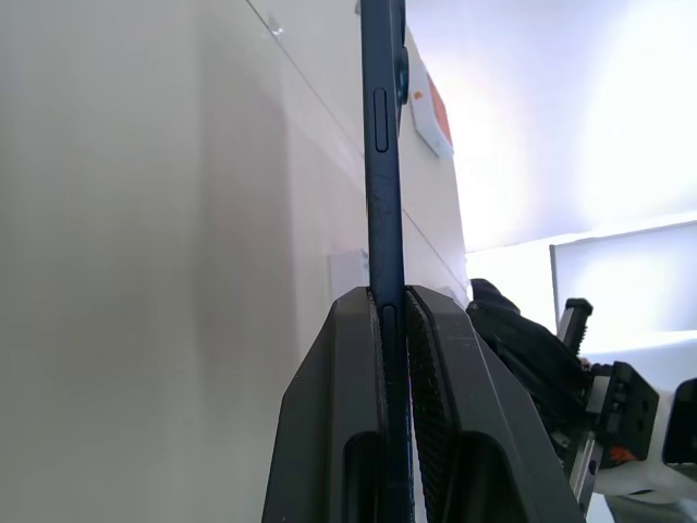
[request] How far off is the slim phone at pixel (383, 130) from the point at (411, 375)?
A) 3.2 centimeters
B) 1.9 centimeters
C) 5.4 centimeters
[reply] C
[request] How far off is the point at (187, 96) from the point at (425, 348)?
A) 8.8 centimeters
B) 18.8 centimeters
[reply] B
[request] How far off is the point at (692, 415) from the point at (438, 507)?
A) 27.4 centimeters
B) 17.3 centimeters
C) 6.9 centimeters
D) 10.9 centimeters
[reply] B
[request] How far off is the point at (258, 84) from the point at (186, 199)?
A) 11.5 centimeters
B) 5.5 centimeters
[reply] A
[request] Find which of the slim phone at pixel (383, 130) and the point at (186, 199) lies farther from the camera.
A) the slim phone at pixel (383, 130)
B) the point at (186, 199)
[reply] B
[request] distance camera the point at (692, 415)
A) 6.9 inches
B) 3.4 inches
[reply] A
